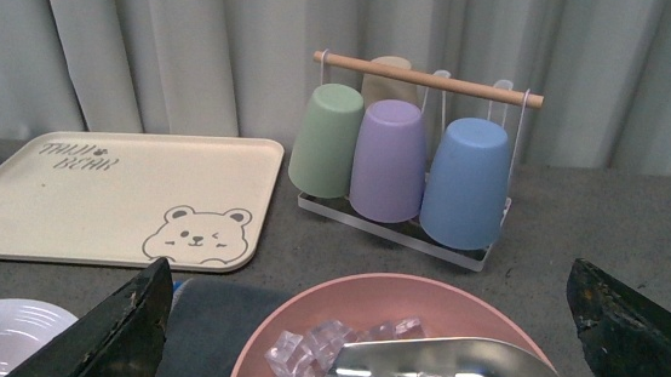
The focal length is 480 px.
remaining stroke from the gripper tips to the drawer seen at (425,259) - no drawer visible
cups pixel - (391,163)
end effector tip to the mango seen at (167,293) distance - no mango in view
